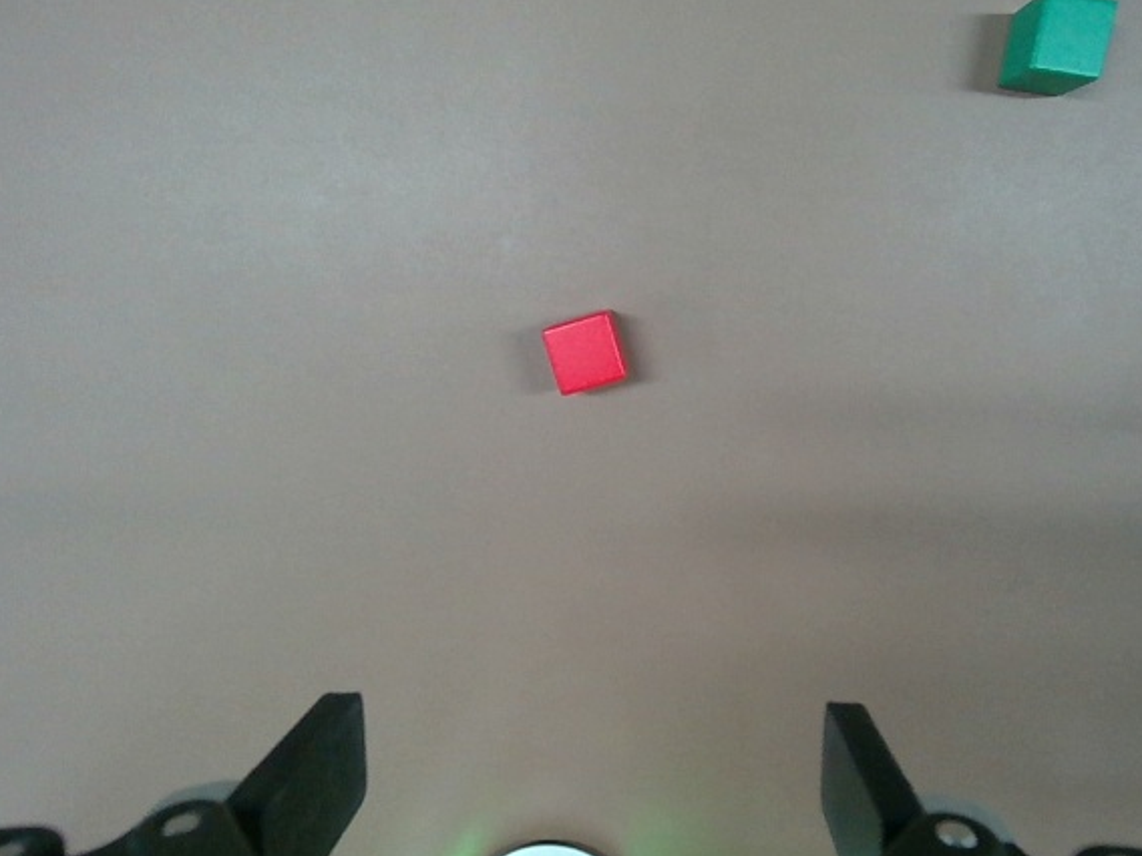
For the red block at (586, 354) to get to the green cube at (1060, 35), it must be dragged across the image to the right.
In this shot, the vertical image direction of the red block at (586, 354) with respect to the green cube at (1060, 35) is down.
